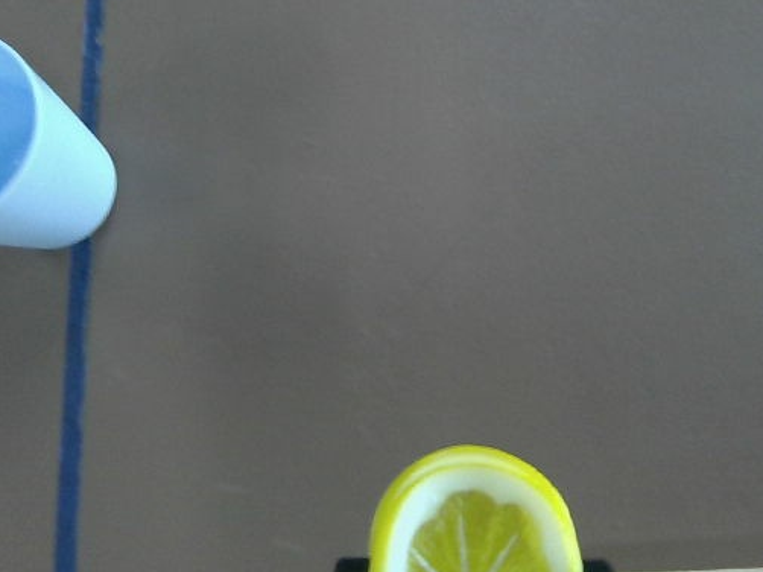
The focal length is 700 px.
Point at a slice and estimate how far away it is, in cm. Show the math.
Pixel: (470, 516)
Opposite edges: (376, 514), (569, 514)
Apparent size = 569 - 376 = 193 px
Physical size ≈ 4.0 cm
Distance = focal length * physical size / apparent size = 700 * 4.0 / 193 = 14.5 cm
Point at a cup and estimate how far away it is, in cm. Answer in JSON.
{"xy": [41, 177], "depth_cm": 26.6}
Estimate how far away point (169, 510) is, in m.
0.298
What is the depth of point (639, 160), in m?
0.324
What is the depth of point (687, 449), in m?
0.296
